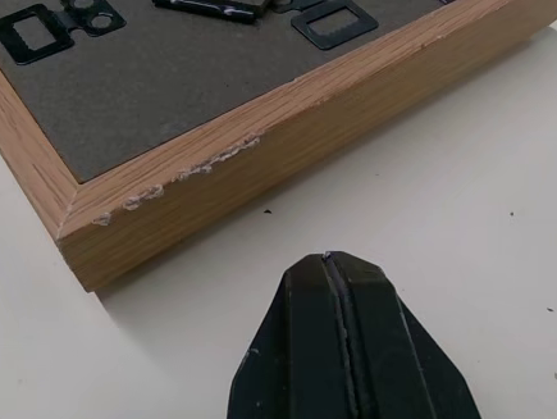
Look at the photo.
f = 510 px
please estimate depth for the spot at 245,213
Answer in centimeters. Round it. roughly 13 centimeters
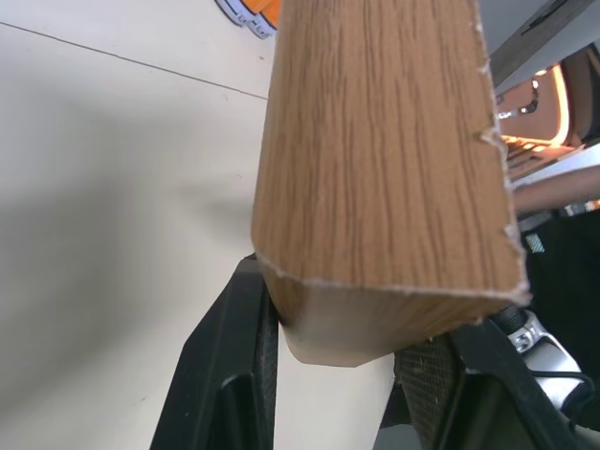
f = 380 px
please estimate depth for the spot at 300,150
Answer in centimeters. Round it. roughly 6 centimeters
